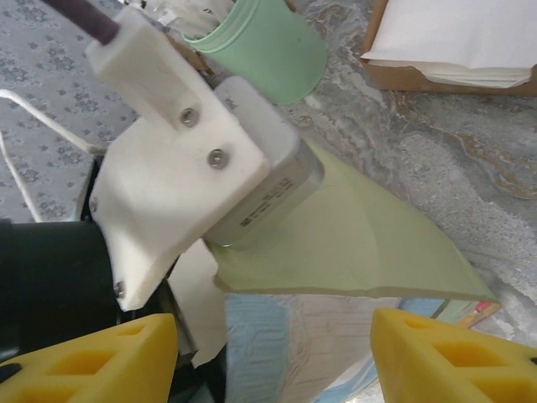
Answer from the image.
Query: Going 0.1 m along the direction the fingers point: short of the mint cup at 268,41 still? Reply YES or NO.
Result: YES
Query: Up-down offset from the TCP line to the mint cup at 268,41, per the wrist camera? Round it.
Result: Up 0.08 m
